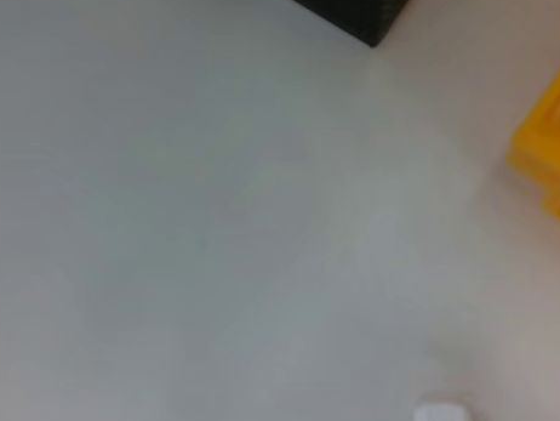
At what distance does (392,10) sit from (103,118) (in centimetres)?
9.4

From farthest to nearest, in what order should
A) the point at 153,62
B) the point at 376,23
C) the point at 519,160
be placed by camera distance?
the point at 153,62 > the point at 376,23 > the point at 519,160

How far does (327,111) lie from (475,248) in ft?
0.20

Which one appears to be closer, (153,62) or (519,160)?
(519,160)

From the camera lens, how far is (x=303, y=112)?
0.23 m

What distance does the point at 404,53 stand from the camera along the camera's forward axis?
225 millimetres

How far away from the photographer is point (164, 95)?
0.23m

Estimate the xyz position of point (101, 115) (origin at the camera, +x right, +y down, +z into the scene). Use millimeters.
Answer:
(-56, -30, 231)

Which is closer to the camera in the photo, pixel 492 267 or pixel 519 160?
pixel 519 160

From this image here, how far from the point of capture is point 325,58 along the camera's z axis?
22.7 cm

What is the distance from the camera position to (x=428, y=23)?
8.89 inches

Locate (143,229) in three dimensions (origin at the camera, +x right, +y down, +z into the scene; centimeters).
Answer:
(-4.1, 0.6, 22.3)

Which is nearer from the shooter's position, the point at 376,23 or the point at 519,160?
the point at 519,160

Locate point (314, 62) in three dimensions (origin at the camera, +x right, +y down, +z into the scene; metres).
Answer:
(0.011, -0.046, 0.227)

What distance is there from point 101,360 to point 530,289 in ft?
0.41

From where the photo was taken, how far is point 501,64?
22.2cm

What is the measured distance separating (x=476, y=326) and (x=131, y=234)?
105 mm

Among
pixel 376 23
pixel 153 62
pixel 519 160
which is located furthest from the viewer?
pixel 153 62

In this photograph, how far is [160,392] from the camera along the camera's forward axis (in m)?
0.21

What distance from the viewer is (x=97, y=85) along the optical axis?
0.23m

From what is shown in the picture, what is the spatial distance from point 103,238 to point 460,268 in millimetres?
107

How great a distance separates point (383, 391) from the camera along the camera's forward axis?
209 millimetres
